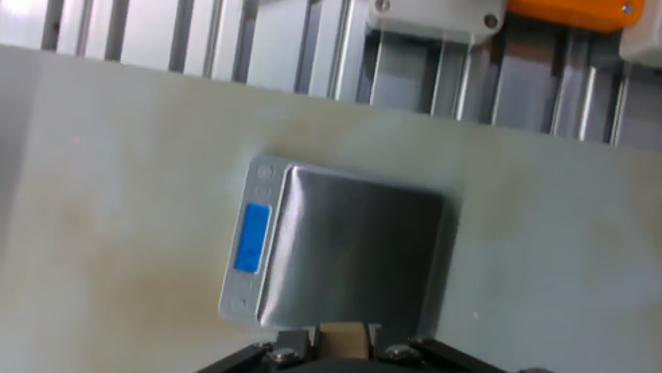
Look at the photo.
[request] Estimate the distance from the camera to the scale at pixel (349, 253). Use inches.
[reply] 14.5
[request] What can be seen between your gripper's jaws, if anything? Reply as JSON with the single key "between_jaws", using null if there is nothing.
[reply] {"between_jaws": "a small brownish block-like thing"}
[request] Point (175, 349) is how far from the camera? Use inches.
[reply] 15.3
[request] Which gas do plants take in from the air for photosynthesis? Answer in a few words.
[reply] Carbon dioxide
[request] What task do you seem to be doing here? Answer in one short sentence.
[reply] I seem to be weighing something on a digital scale, though the photo doesn't make this certain.
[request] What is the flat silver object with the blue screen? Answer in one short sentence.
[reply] It is a small digital scale.
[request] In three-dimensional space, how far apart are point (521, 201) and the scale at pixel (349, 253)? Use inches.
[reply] 4.5
